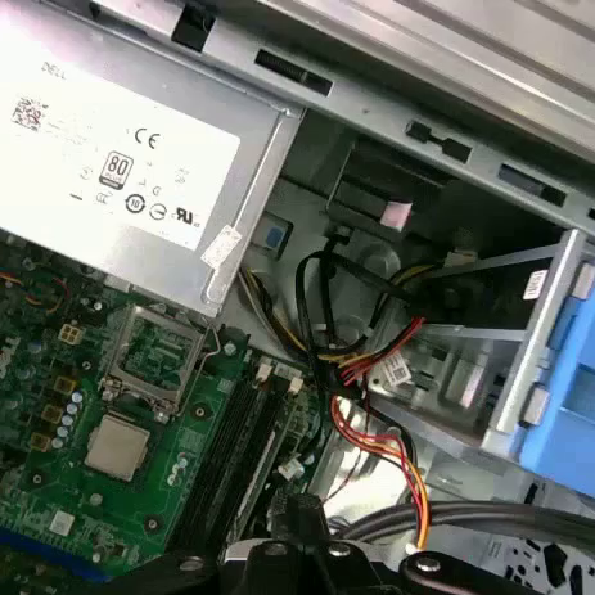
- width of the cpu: 1.4 inches
